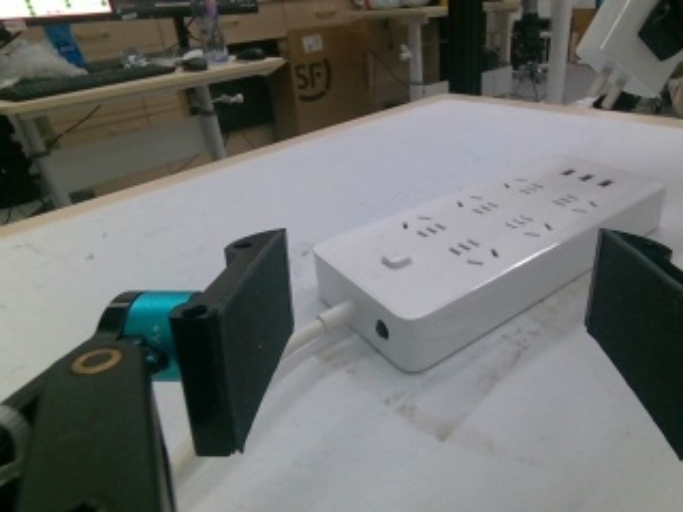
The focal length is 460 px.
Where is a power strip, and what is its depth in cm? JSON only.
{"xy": [440, 269], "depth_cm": 21.5}
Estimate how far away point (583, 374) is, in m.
0.192
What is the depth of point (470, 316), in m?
0.204
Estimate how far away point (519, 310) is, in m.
0.227
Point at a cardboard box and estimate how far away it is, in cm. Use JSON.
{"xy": [319, 86], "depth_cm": 269.6}
